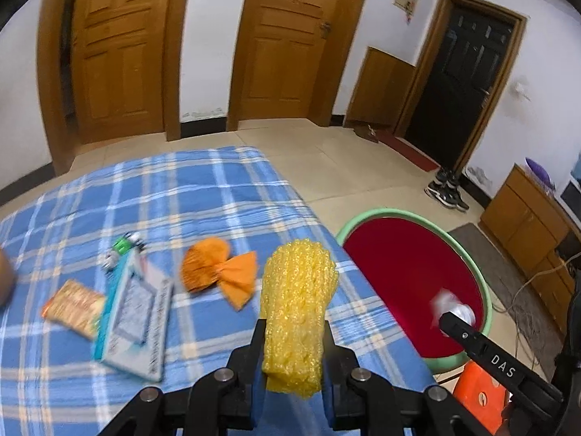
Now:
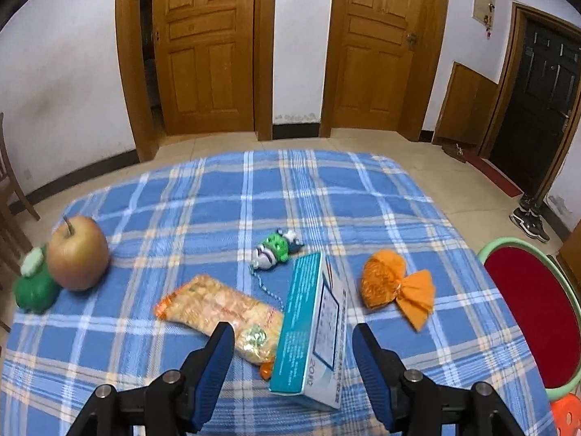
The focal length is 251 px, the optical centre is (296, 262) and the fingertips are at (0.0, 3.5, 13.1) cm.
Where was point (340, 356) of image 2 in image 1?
[156, 334]
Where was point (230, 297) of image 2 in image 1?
[83, 294]
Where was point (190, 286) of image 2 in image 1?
[62, 290]
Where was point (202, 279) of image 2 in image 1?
[69, 283]
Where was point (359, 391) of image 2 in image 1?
[182, 365]
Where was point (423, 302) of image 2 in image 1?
[242, 282]
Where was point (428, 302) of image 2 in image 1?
[249, 281]
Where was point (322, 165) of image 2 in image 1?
[181, 166]
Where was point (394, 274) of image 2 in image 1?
[214, 259]
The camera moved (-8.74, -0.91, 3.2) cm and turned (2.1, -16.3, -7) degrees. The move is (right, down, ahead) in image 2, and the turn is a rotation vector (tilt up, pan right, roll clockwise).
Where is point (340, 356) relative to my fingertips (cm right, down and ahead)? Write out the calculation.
In image 1: (156, 334)
Lens distortion: too large to triangulate
Depth ~ 14.9 cm
Right of the camera ~ 2.8 cm
Down from the camera ~ 5.9 cm
From the fingertips = (right, down, depth) - fingertips = (2.8, 5.9, 14.9) - (0.0, 3.5, 13.1) = (2.8, 2.4, 1.8) cm
Between the fingers? no
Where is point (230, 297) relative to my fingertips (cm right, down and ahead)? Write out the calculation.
In image 1: (83, 294)
Lens distortion: too large to triangulate
Depth ~ 16.6 cm
Right of the camera ~ -4.5 cm
Down from the camera ~ 2.4 cm
From the fingertips = (right, down, depth) - fingertips = (-4.5, 2.4, 16.6) - (0.0, 3.5, 13.1) = (-4.5, -1.1, 3.5) cm
Between the fingers? no
